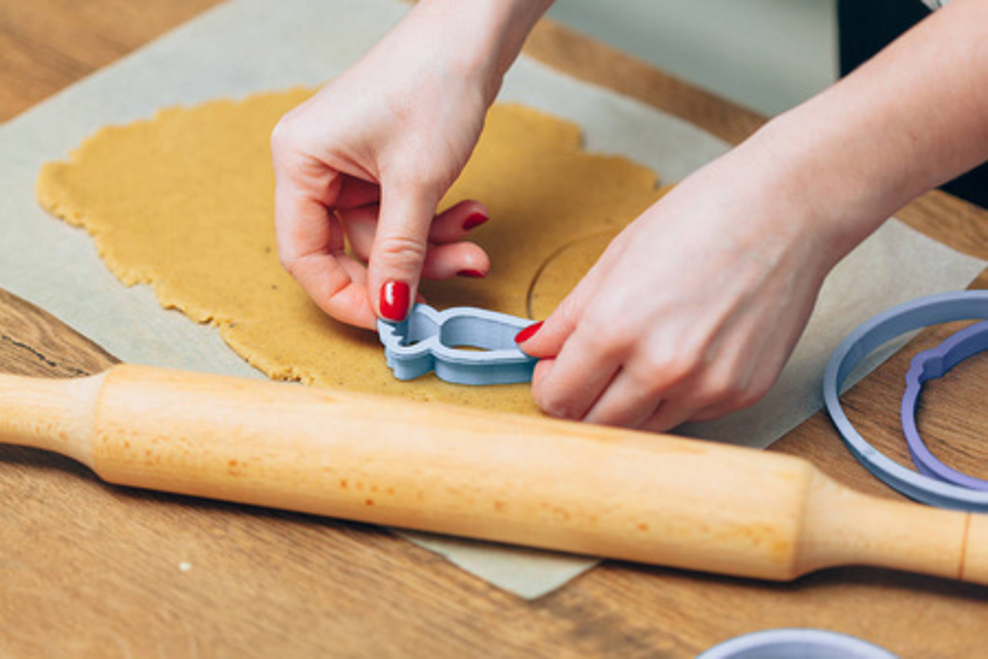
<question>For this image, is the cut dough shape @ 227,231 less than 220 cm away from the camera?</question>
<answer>yep</answer>
